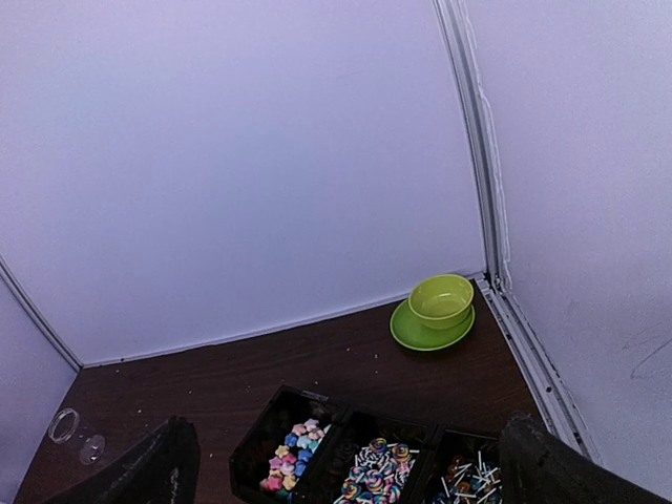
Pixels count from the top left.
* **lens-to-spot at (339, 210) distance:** 25 in
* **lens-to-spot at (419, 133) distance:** 22 in
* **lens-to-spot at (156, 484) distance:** 3 in
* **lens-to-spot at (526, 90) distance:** 14 in
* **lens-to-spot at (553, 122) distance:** 13 in
